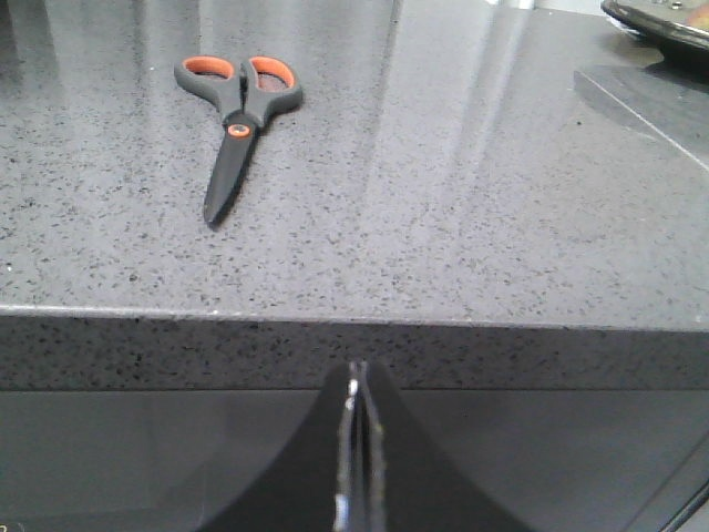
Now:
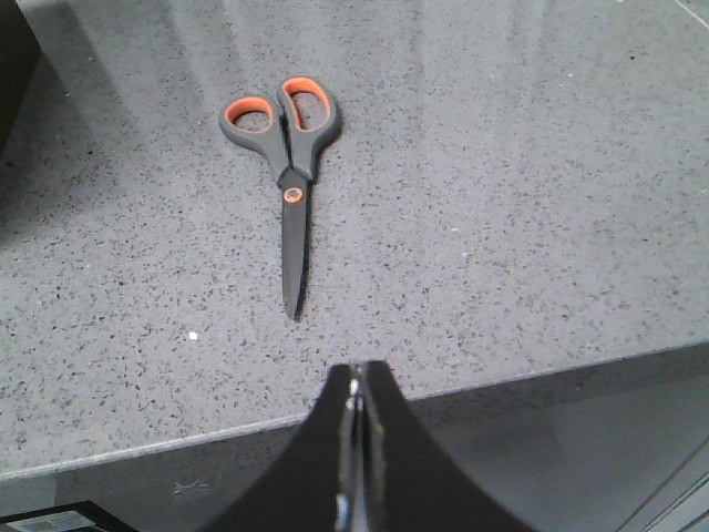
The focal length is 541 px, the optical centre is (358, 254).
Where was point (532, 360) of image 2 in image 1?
[469, 309]
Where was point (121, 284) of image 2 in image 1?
[12, 161]
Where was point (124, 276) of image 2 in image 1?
[19, 156]
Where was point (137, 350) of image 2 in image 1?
[8, 217]
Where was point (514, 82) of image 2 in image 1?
[473, 114]
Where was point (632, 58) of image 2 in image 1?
[578, 123]
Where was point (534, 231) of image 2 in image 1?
[481, 214]
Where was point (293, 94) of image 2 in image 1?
[257, 73]
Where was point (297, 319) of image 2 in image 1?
[214, 229]
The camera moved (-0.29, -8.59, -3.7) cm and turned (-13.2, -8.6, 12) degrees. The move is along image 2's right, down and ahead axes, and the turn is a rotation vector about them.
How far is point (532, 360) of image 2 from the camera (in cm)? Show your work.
Same point in image 1: (469, 309)
Lens distortion: small
Without the rotation = (469, 309) rotated by (13.2, 8.6, -12) degrees = (554, 150)
Disparity in y = 150 − 360 = -210 px
Pixels from centre = 150 − 254 = -104 px
Depth = (focal length × move down − pixels from centre × move ahead) ÷ disparity = (541 × (-8.59) − (-104) × (-3.7)) ÷ (-210) = (-4647.19 − 384.8) ÷ (-210) = -5031.99 ÷ (-210) = 24.0 cm
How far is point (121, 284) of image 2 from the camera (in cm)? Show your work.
Same point in image 1: (12, 161)
Lens distortion: small
Without the rotation = (12, 161) rotated by (13.2, 8.6, -12) degrees = (79, 105)
Disparity in y = 105 − 284 = -179 px
Pixels from centre = 105 − 254 = -149 px
Depth = (focal length × move down − pixels from centre × move ahead) ÷ disparity = (541 × (-8.59) − (-149) × (-3.7)) ÷ (-179) = (-4647.19 − 551.3) ÷ (-179) = -5198.49 ÷ (-179) = 29.0 cm
